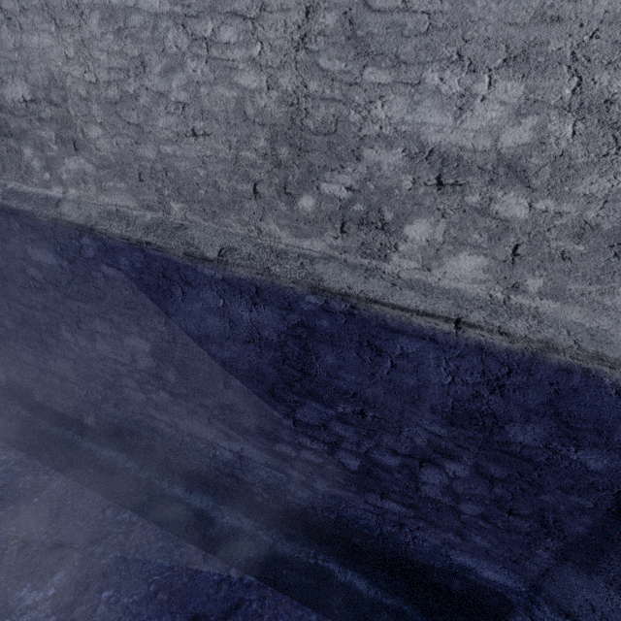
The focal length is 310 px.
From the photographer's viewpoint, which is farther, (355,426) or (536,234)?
(355,426)

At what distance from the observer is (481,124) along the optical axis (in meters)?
1.57

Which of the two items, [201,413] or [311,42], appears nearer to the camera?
[311,42]

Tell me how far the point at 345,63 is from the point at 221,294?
1.59 m

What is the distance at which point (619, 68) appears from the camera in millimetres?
1353

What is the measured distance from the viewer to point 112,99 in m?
2.22

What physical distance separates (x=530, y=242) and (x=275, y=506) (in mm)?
2875

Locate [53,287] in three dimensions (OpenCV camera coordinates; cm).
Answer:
(-238, -21, 288)

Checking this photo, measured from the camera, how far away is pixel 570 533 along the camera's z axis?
6.74ft

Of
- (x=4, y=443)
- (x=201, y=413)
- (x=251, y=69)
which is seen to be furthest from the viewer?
(x=4, y=443)

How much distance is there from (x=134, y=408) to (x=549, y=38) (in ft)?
13.3

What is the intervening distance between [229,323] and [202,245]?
1.98 ft

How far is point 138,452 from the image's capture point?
10.6 ft

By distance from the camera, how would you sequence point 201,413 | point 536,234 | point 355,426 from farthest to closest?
1. point 201,413
2. point 355,426
3. point 536,234

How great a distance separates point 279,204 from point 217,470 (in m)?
2.48

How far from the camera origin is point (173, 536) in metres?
2.71

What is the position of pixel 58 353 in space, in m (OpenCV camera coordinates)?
(-2.64, 0.45, 3.26)

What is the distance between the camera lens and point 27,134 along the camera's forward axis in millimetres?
2588

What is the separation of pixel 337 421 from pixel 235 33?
2591mm

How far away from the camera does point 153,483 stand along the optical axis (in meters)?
3.04

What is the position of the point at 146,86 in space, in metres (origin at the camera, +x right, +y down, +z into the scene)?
(-1.11, -1.52, 2.10)

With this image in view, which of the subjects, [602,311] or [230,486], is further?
[230,486]

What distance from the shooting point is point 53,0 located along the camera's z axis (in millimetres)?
2117
